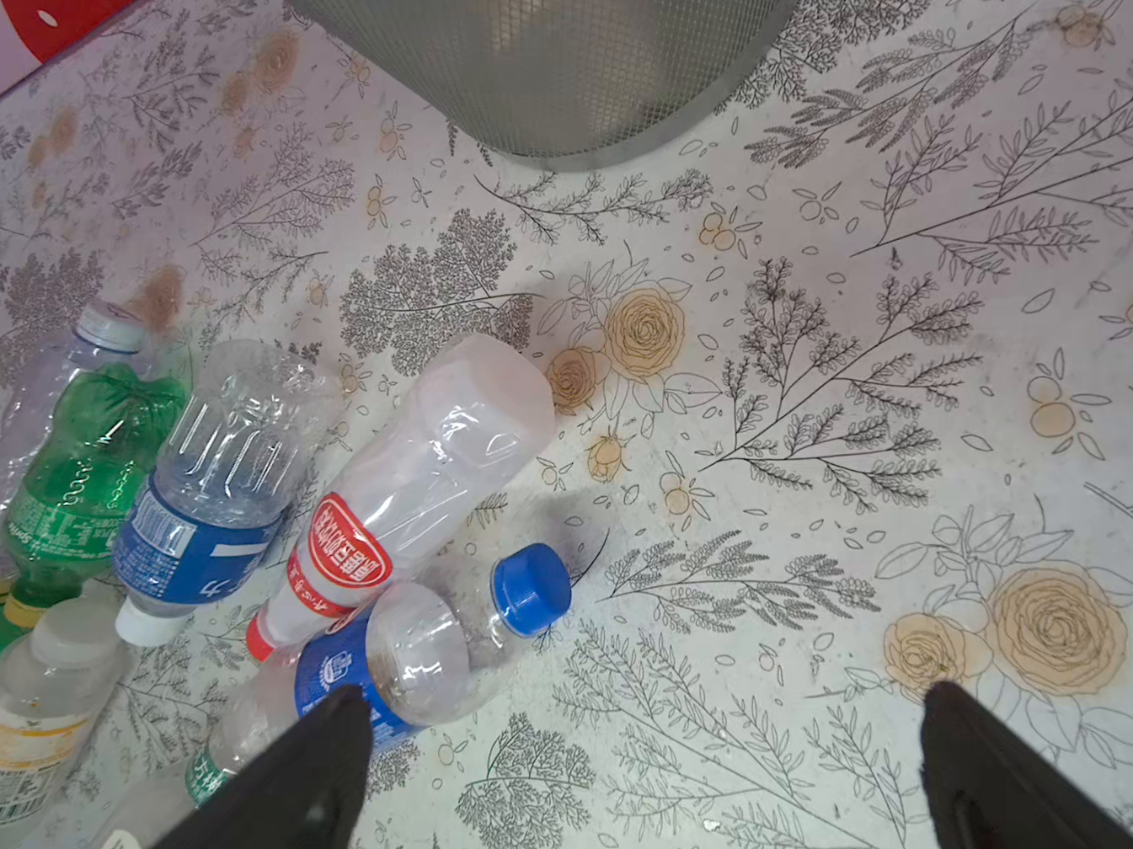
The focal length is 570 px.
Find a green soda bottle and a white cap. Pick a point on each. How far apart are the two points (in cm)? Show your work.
Green soda bottle: pixel (114, 411), depth ≈ 32.7 cm
White cap: pixel (109, 327), depth ≈ 35.6 cm
Offset across the image ≈ 5.8 cm
Depth offset = 35.6 − 32.7 = 2.9 cm
Total distance = √(offset across the image² + depth offset²) = √(5.8² + 2.9²) = 6.5 cm
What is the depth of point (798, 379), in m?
0.229
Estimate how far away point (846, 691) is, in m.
0.210
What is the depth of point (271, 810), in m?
0.071
